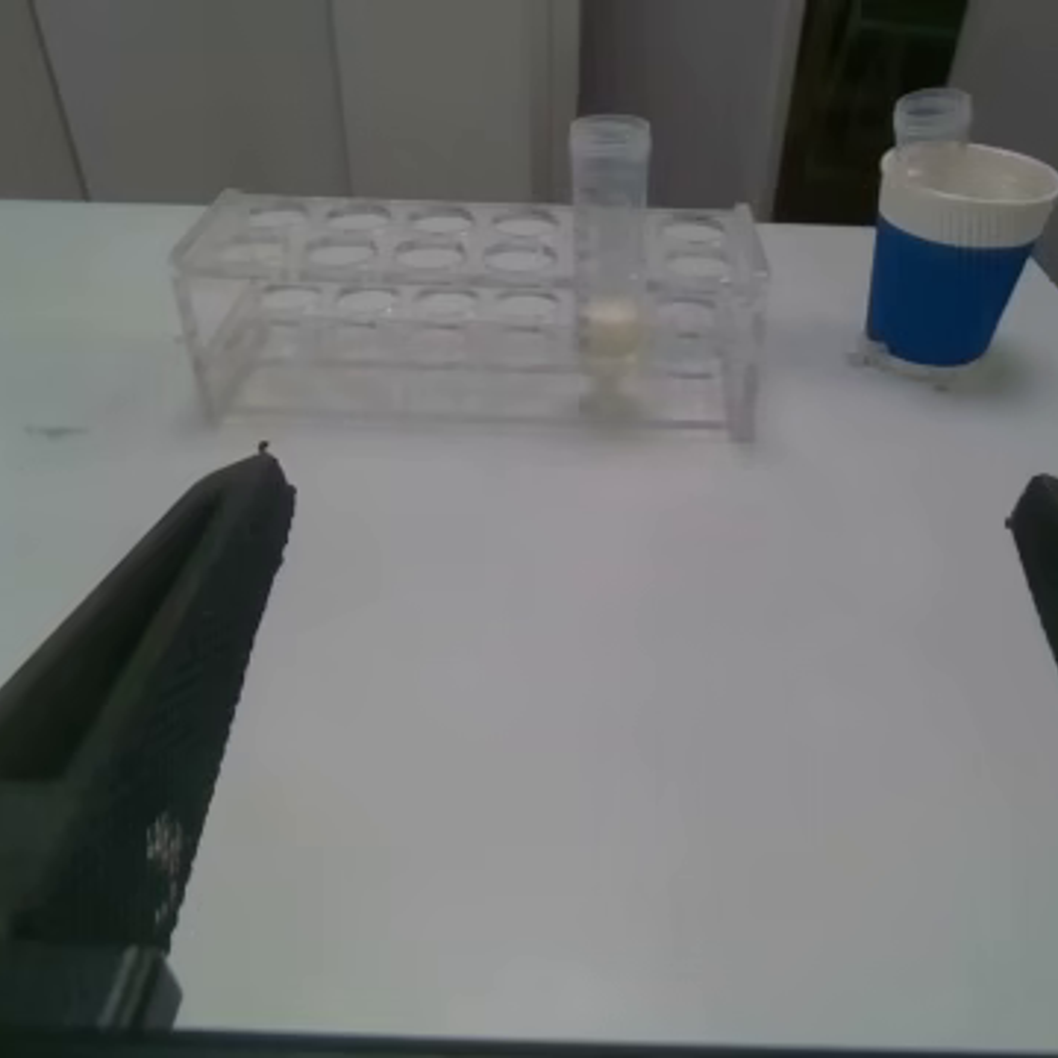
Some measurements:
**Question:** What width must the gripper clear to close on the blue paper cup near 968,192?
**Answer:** about 61 millimetres

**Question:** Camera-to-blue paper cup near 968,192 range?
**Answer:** about 430 millimetres

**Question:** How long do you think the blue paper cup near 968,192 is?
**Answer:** about 99 millimetres

